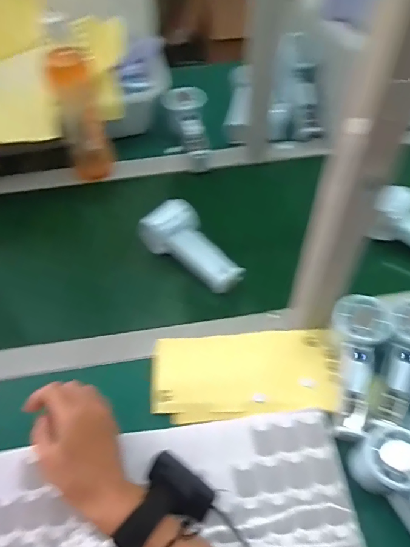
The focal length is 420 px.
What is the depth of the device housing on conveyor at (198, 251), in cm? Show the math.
Opposite edges: (155, 208), (224, 292)
Real size ≈ 14.8 cm
Size in pixels = √((224 - 155)² + (292 - 208)²) = 109 px
Depth = focal length · real size / size in pixels = 420 · 14.8 / 109 = 57.0 cm
